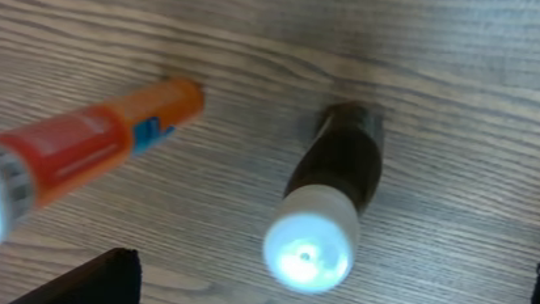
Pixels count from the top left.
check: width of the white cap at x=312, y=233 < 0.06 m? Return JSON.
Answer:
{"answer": true}
